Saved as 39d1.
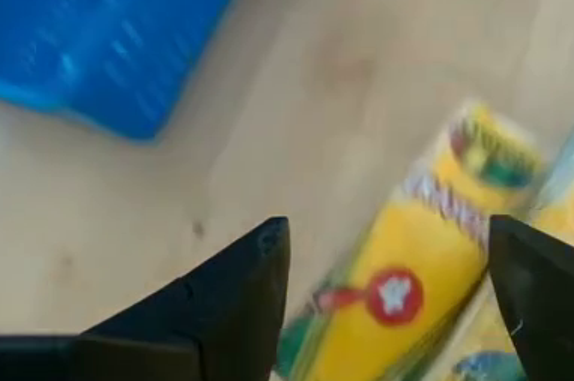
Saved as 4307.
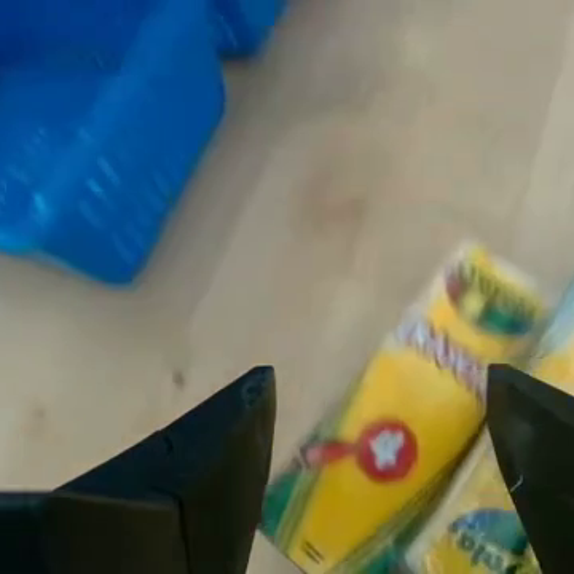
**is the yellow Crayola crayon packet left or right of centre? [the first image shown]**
Right

